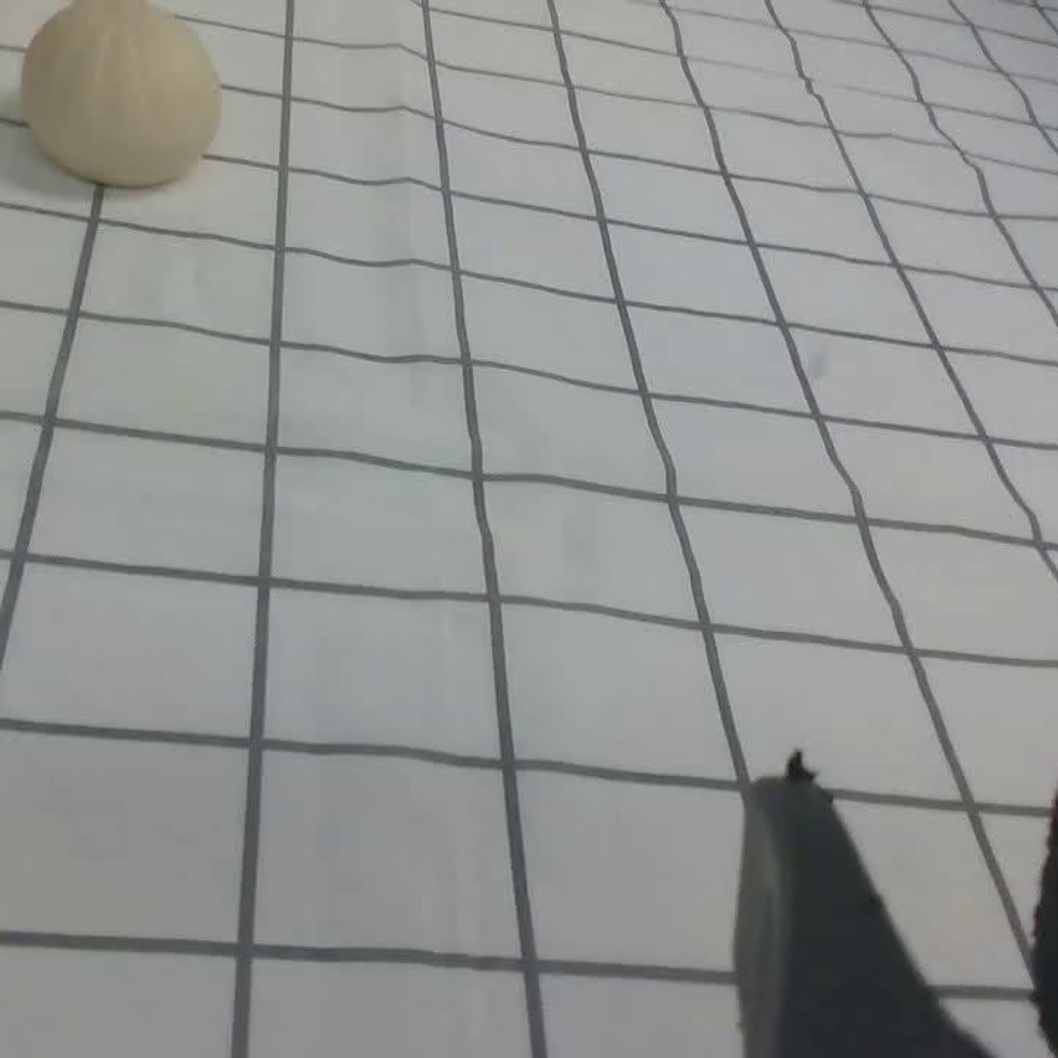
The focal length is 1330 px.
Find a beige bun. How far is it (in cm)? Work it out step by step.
Pixel: (122, 90)
Opposite edges: (22, 93), (221, 93)
Span in the image = 221 - 22 = 199 px
Physical span ≈ 5.1 cm
Distance from the camera = focal length * physical span / span in the image = 1330 * 5.1 / 199 = 34.1 cm
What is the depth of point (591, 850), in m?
0.243
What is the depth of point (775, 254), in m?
0.402
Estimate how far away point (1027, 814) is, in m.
0.269
